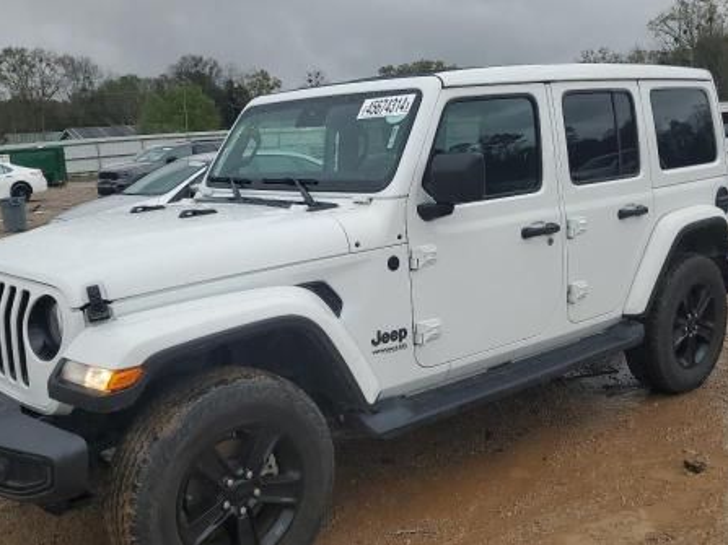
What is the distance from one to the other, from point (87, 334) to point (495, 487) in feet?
7.57

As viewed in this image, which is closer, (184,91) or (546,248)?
(546,248)

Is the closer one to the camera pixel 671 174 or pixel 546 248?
pixel 546 248

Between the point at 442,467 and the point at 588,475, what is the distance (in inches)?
29.6

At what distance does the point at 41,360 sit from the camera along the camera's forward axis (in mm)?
2995

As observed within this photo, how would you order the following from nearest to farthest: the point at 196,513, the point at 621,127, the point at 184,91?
the point at 196,513
the point at 621,127
the point at 184,91

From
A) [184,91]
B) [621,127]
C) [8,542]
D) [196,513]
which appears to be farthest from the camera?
[184,91]

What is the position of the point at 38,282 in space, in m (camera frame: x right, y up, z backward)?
(-1.18, -0.04, -3.06)

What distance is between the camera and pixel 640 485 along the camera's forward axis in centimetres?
424

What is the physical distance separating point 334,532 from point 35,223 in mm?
17765

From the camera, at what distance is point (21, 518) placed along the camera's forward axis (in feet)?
13.5

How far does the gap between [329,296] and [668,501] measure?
194cm

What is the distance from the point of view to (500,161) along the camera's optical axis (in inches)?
165

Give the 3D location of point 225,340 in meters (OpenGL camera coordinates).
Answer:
(-0.50, -0.25, -3.07)

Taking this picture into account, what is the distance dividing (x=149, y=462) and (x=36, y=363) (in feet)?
1.82

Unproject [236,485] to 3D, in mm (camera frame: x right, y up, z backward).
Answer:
(-480, -806, -3178)

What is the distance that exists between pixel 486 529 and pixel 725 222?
287 centimetres

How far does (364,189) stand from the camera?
150 inches

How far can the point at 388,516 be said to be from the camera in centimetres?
401

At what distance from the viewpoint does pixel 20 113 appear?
68971mm

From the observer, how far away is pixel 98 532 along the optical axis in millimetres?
3936

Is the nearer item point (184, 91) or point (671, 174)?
point (671, 174)

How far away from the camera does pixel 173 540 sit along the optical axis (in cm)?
299
